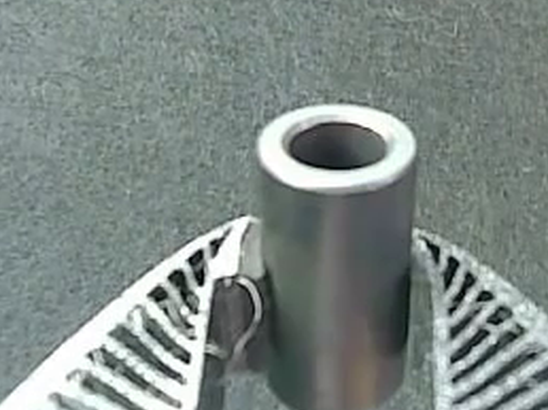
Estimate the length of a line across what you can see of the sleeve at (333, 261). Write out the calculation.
Physical size ≈ 1.7 cm
Opposite edges: (264, 261), (411, 261)
Apparent size = 411 − 264 = 147 px
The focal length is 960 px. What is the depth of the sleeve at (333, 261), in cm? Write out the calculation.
Distance = focal length × physical size ÷ apparent size = 960 × 1.7 ÷ 147 = 11.1 cm
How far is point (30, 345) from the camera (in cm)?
19.9
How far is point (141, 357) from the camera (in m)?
0.10
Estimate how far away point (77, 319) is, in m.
0.20
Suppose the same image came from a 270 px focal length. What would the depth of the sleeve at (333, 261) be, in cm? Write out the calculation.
Distance = focal length × physical size ÷ apparent size = 270 × 1.7 ÷ 147 = 3.1 cm
